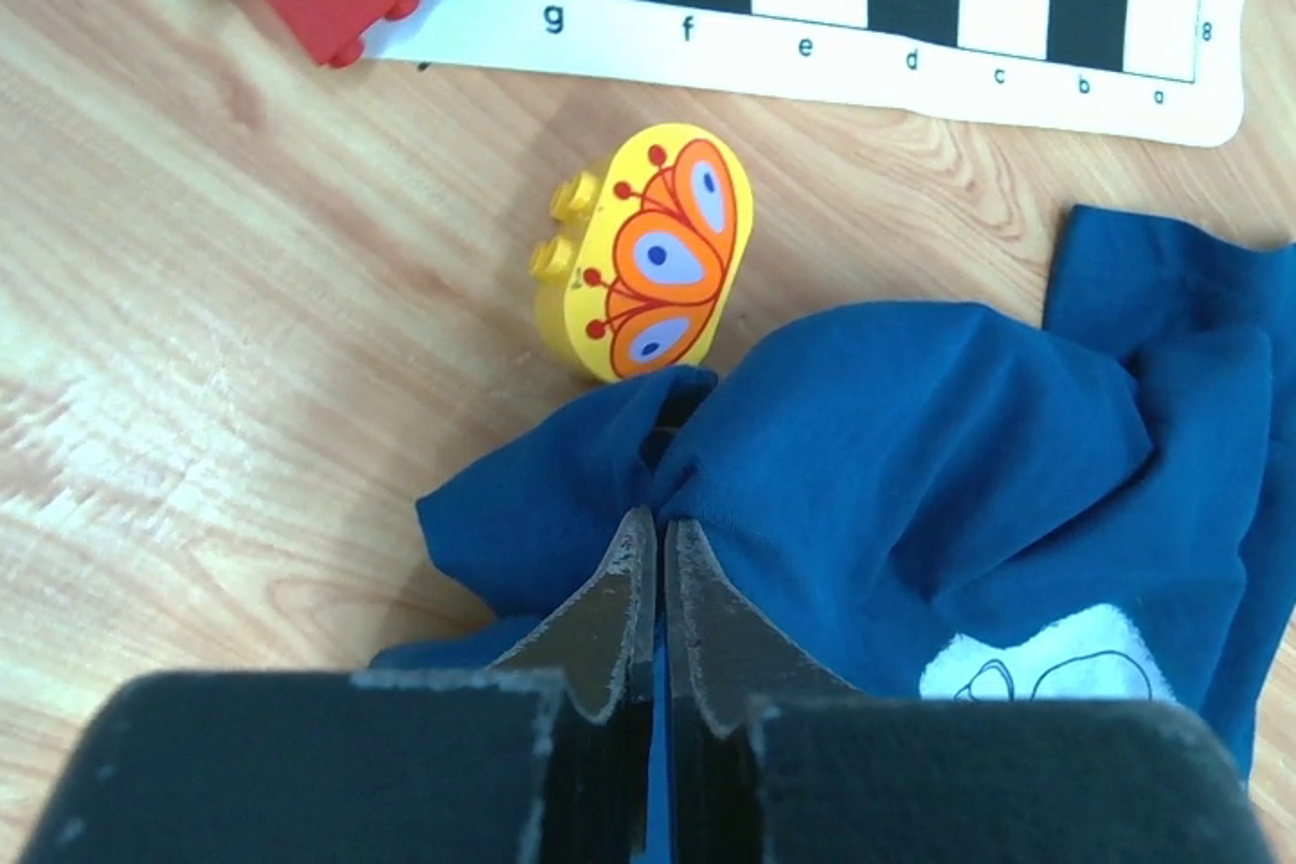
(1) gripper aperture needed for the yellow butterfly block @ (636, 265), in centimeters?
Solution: 4.4
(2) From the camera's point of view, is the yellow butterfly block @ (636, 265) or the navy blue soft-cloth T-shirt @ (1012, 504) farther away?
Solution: navy blue soft-cloth T-shirt
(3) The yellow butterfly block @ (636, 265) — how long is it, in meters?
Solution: 0.062
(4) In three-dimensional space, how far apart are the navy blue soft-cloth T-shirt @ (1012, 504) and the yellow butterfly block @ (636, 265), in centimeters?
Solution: 13.3
